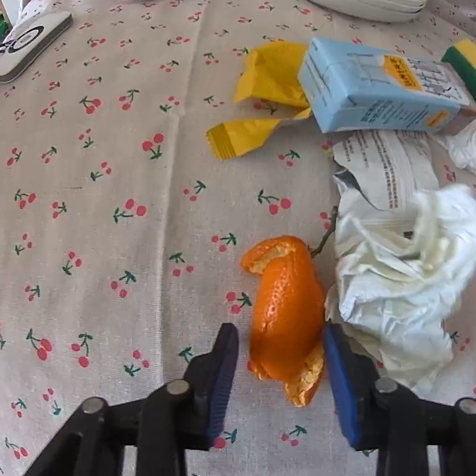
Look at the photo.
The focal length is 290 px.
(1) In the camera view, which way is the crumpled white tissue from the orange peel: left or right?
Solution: Right
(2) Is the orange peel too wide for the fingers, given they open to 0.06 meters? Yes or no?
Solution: No
